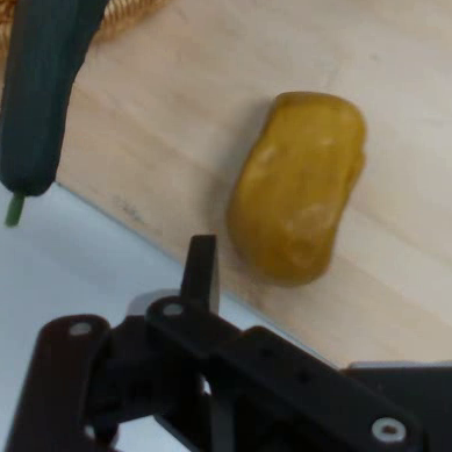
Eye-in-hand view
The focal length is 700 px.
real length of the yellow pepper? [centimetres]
8.9

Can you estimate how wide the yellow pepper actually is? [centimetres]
4.9

